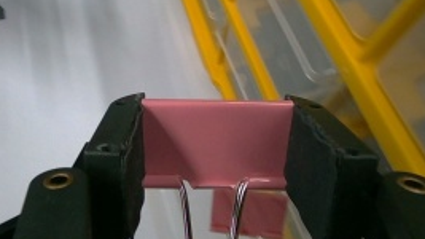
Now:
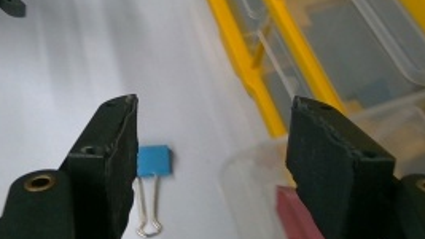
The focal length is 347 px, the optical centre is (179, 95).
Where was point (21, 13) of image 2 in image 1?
[0, 16]
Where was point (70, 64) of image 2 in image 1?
[52, 60]
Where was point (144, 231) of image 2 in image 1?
hidden
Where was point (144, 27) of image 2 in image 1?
[121, 25]
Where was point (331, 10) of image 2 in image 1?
[268, 15]
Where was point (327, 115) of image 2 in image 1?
on the gripper
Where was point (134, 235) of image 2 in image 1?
hidden
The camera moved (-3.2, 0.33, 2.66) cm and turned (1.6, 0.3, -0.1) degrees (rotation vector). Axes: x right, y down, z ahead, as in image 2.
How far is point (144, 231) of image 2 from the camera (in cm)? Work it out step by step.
Same point in image 1: hidden, so can't triangulate
Depth by eye ≈ 29.1 cm
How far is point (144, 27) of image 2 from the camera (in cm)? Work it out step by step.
Same point in image 1: (121, 25)
Lens distortion: small
With the camera's turn undone = (121, 25) rotated by (-1.6, -0.3, 0.1) degrees = (120, 35)
Parallax in x = 120 - 144 = -24 px
Pixels from centre = 120 - 179 = -59 px
Depth = (focal length * move right - pixels from centre * move ahead) / parallax = (347 * (-3.2) - (-59) * 2.66) / (-24) = (-1110.4 - (-156.94)) / (-24) = -953.46 / (-24) = 39.7 cm
